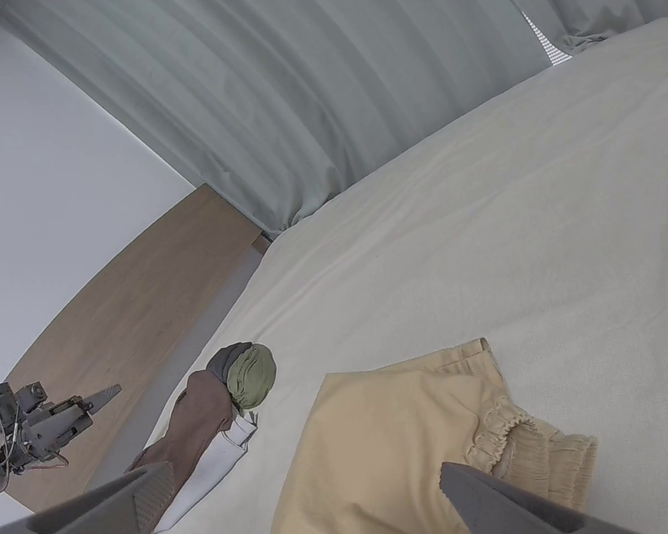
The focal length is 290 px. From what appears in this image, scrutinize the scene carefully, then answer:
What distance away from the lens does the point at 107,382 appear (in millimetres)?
694

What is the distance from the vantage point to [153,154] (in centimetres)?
130.8

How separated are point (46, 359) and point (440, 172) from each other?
4.036 ft

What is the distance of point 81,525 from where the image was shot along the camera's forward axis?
1.16 inches

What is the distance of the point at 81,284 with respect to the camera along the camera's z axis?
2.660ft

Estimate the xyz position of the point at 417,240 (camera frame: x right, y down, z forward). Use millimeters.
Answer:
(143, -48, 498)

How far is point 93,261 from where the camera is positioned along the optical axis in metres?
0.881

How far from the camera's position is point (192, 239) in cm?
118.5

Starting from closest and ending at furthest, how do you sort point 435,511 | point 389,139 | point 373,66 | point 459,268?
1. point 435,511
2. point 459,268
3. point 373,66
4. point 389,139

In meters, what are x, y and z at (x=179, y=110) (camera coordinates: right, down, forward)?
(-0.682, -0.749, 1.164)

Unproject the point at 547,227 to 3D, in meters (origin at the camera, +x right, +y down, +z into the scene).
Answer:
(0.253, -0.056, 0.305)

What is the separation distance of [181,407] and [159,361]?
435 millimetres

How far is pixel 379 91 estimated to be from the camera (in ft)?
3.302

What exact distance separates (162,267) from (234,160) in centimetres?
60.5

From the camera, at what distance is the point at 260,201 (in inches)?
55.53

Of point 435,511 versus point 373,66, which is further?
point 373,66

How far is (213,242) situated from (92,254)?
0.521m

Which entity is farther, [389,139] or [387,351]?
[389,139]

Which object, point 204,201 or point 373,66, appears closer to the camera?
point 373,66

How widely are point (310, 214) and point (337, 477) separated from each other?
1.243 meters

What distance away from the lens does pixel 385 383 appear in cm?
24.1

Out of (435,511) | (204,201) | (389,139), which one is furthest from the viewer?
(204,201)

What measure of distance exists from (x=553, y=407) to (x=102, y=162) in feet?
5.403
